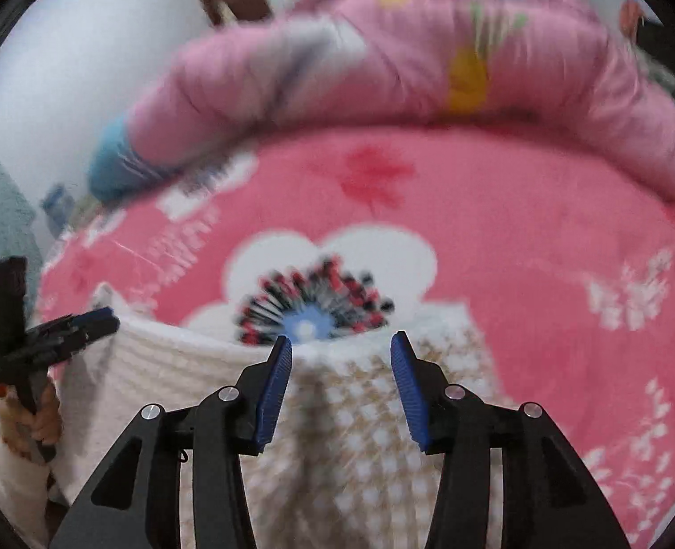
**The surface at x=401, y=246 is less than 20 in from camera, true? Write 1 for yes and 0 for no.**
1

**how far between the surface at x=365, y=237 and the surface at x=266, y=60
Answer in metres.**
0.338 m

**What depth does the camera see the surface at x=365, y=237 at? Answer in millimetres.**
248 mm

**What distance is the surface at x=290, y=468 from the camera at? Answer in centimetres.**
12.2 cm

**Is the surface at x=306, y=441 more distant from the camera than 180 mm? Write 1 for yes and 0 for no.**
0

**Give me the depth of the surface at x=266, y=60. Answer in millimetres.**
321 mm

